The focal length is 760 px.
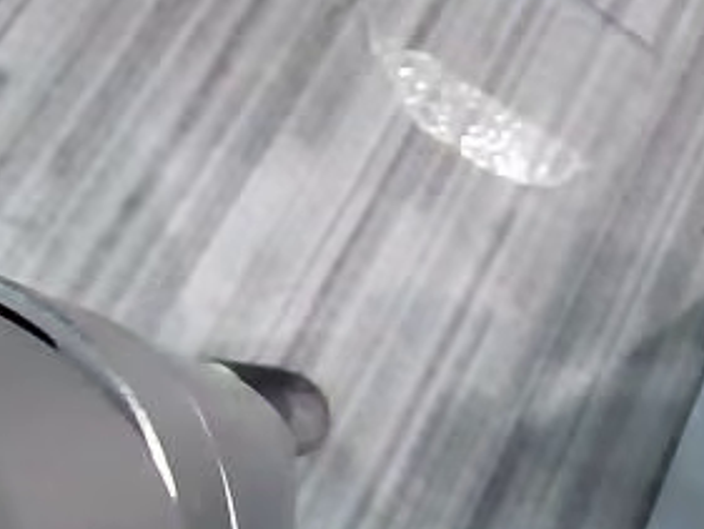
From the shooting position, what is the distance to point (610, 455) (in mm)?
585

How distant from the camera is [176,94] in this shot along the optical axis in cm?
55.9

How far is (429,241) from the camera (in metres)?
0.581

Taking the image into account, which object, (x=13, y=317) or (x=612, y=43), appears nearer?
(x=13, y=317)

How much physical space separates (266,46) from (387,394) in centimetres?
27.7

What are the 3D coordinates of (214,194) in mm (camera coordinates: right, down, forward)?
(-98, -51, 554)

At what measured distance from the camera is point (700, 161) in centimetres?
64.3

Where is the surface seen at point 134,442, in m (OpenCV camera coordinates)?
(-0.051, 0.042, 0.185)

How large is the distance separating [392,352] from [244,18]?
27.4 cm

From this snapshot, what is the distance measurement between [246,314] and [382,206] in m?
0.130

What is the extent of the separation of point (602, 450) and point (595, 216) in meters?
0.189

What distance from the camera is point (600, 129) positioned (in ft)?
2.057

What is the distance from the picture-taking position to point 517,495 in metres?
0.566

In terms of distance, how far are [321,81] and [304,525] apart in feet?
1.070

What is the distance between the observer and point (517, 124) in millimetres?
612

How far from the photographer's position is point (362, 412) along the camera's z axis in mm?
552

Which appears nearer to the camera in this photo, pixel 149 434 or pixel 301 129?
pixel 149 434

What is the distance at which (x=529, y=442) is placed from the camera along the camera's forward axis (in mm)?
574

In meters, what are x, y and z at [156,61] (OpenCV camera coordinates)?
(-0.140, -0.148, 0.560)

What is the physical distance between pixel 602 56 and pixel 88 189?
431 millimetres

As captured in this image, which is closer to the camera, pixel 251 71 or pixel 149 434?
pixel 149 434
